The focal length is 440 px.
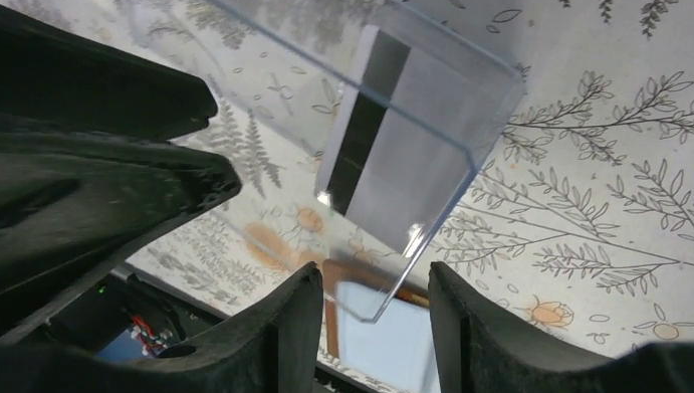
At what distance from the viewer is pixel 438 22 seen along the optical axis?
0.514 feet

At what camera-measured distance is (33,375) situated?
0.034m

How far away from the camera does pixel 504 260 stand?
198 mm

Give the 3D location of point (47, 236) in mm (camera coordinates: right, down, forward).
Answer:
(-67, 9, 101)

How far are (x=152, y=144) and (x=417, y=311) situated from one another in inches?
7.02

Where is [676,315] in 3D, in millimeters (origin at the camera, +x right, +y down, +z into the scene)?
(135, 48, 165)

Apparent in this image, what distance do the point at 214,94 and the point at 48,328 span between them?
38.0 cm

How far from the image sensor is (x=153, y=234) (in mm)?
113

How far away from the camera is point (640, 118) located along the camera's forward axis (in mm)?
137

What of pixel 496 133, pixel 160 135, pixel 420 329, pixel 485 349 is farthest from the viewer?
pixel 420 329

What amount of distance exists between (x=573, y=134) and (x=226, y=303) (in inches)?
12.68

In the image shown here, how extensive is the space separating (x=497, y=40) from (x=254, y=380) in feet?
0.438

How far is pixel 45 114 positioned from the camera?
0.397ft

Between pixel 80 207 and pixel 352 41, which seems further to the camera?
pixel 352 41

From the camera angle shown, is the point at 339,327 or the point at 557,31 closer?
the point at 557,31

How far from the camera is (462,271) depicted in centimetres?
21.6

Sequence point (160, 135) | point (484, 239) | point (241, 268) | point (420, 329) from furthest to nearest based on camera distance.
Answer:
point (241, 268), point (420, 329), point (484, 239), point (160, 135)

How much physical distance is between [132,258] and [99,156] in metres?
0.398

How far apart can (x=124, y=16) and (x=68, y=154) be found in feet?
0.630

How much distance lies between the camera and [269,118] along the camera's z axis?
0.229 meters

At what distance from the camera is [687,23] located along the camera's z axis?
0.387 ft

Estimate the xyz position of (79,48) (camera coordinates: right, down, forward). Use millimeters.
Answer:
(-67, -37, 115)
